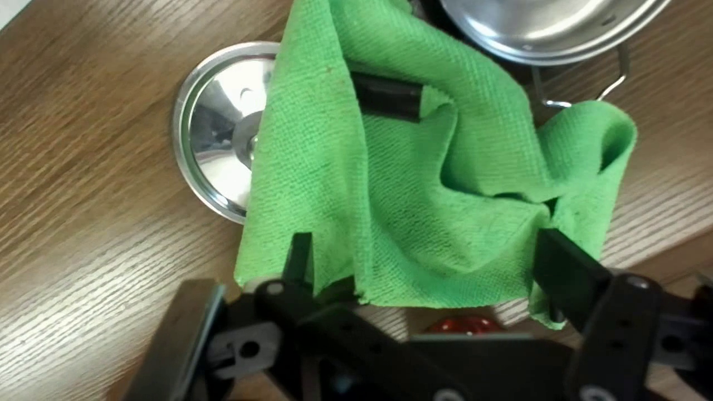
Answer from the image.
**At what distance from the camera does the surface at (616,324) appear?**
About 3.6 in

**What's the camera's distance to the silver lid seen at (220,134)?**
About 8.1 in

**Which of the surface at (238,98) or the surface at (609,35) is the shorter distance from the camera?**
The surface at (609,35)

**From the camera's point of view, is the surface at (183,196) or the surface at (580,165) farther away?**
The surface at (183,196)

**Can you tell how far the surface at (321,357) is from the camera?**
About 3.5 in

**Depth to the surface at (289,108), please.**
About 6.3 in

